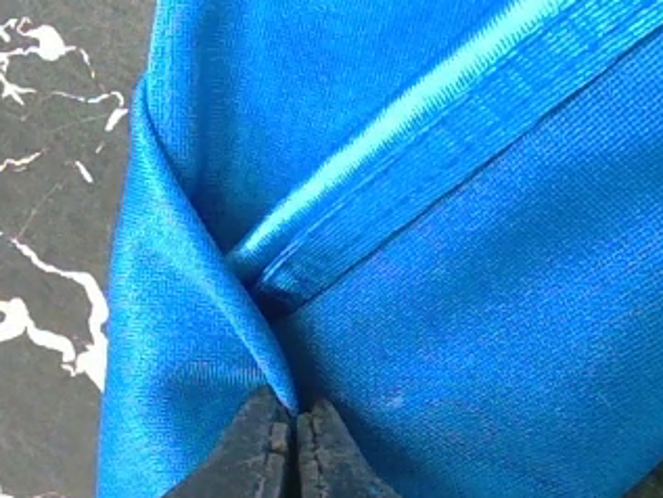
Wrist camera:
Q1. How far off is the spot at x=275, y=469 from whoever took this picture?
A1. 4.1 inches

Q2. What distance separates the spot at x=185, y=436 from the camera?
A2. 5.4 inches

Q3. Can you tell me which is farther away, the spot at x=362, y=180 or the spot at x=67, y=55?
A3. the spot at x=67, y=55

